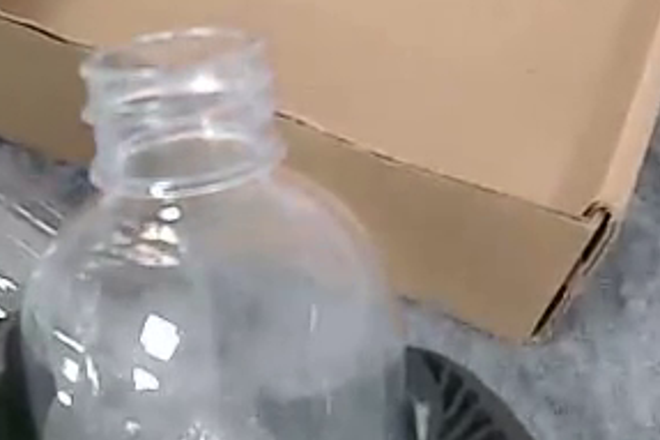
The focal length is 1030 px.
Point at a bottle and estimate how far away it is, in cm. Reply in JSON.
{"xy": [212, 349], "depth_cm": 12.2}
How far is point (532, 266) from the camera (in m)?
0.187
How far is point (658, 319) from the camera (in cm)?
21.8
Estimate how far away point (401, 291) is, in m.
0.220
